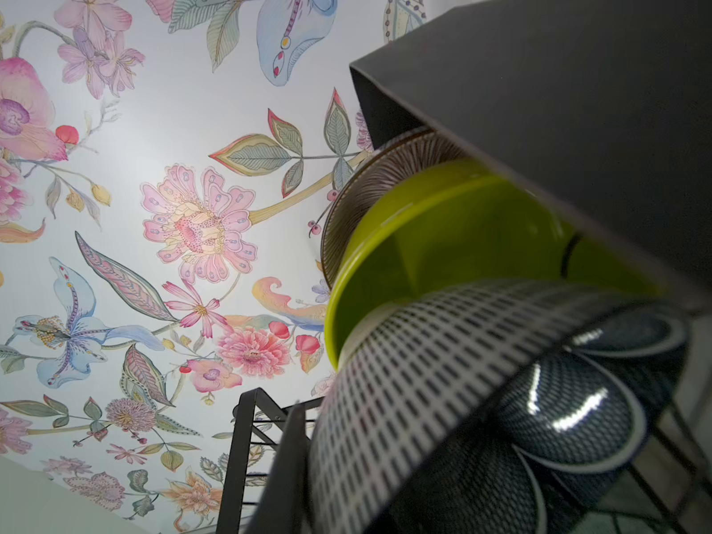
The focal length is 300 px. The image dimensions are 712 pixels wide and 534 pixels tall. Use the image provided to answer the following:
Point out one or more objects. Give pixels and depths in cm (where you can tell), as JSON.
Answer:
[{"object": "ribbed bowl", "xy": [386, 185], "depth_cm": 12.4}, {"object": "dark blue bowl", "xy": [455, 370]}, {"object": "lime bowl", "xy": [432, 240]}]

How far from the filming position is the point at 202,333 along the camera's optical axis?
435mm

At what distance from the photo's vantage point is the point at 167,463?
61.5 centimetres

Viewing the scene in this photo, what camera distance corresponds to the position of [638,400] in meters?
0.105

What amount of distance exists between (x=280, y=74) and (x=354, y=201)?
0.217 metres

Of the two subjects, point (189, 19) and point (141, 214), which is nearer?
point (189, 19)

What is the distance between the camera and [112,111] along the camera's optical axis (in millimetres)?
260

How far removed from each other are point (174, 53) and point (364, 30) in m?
0.175

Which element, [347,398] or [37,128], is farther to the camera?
[37,128]

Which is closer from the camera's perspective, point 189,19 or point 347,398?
point 347,398

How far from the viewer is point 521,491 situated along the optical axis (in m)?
0.120

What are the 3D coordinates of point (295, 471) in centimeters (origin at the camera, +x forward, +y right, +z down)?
(6.8, -1.4, 4.3)

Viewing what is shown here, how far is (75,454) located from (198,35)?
0.777m

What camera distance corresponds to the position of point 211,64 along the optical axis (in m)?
0.257

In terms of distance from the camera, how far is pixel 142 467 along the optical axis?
614 mm

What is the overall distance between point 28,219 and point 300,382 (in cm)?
43.4

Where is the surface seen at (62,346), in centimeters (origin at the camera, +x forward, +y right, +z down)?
(40.7, -45.3, 11.6)

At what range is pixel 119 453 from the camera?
0.575 metres
